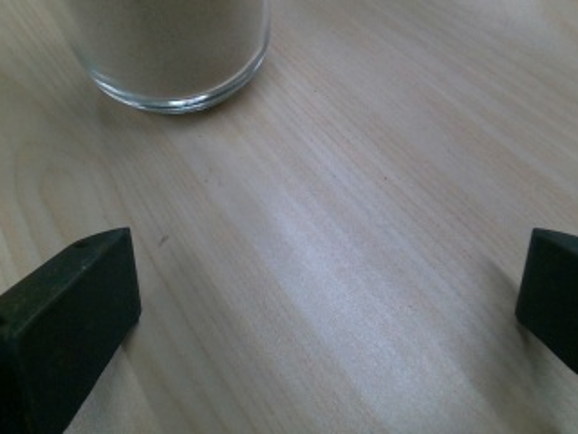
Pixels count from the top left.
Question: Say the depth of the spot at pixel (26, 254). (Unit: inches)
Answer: Around 3.2in.

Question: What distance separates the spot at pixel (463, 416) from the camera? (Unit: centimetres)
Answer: It's roughly 6.7cm from the lens.

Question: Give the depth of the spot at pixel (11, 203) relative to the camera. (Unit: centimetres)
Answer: Close to 8.6cm.

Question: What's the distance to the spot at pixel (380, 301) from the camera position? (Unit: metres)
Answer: Looks like 0.076m.

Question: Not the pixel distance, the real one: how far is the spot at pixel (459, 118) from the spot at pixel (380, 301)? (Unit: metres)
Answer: Looks like 0.051m.

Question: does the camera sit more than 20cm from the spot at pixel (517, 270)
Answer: No.

